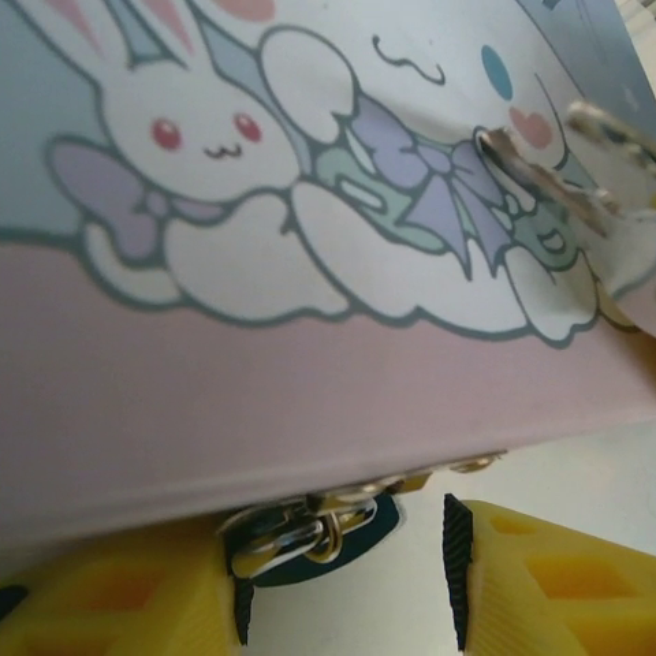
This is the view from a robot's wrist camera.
> gripper to the thin grey metal key at pixel (586, 205): go left or go right? Tell me briefly.
Right, judging by the image.
